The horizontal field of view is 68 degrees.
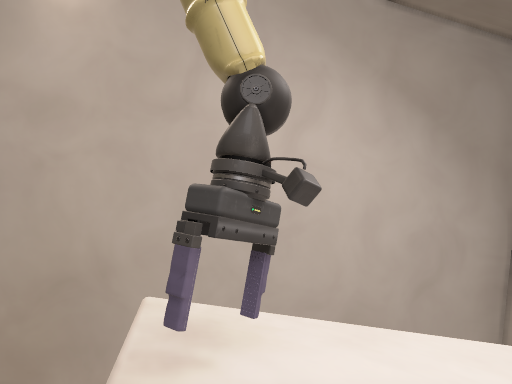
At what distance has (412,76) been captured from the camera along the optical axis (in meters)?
2.275

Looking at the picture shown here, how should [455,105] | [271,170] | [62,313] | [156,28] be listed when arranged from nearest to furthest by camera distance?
[271,170] → [62,313] → [156,28] → [455,105]

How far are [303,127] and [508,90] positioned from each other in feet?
4.602

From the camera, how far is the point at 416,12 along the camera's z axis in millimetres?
2312

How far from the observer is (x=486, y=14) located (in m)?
2.247

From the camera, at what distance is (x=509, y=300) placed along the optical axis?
2.277 metres

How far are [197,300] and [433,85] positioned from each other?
1862mm

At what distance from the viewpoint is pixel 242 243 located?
1.998 metres

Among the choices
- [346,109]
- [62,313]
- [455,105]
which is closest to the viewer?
[62,313]

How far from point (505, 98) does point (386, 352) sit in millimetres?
2429

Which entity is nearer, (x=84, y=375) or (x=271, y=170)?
(x=271, y=170)

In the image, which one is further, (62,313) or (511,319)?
(511,319)

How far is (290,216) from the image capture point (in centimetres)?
206.1

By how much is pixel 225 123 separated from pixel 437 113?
1294mm

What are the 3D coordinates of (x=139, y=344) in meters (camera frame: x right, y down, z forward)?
(-0.132, 0.173, 0.429)

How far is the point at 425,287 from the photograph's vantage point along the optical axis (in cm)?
219.5

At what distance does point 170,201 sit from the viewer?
1.938 m

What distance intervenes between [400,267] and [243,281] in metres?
0.914

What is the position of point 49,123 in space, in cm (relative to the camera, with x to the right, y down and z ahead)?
(-100.7, -33.4, 184.8)

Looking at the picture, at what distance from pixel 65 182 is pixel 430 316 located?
2109mm

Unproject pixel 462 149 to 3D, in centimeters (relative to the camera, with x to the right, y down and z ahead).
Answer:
(125.9, -25.9, 231.0)

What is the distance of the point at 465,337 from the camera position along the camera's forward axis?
2.225m

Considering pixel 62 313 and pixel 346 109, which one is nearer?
pixel 62 313
